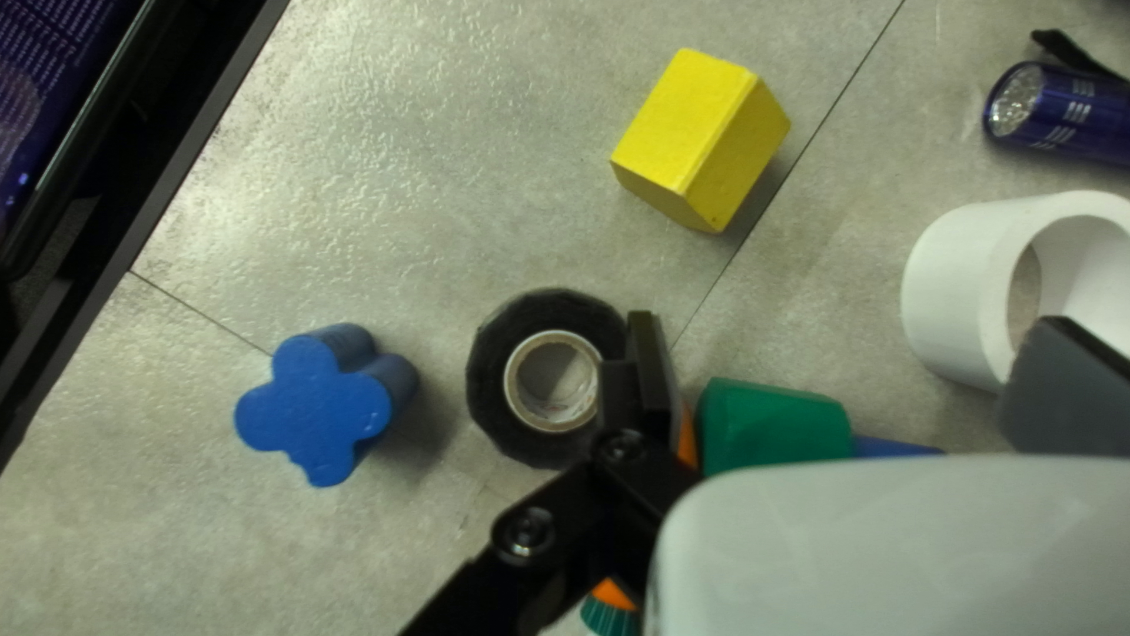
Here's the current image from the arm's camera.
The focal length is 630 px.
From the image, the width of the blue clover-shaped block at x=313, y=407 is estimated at 36 millimetres.
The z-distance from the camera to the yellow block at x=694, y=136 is 180 millimetres.
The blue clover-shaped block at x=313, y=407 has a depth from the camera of 177 millimetres.
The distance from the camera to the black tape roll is 190 millimetres.
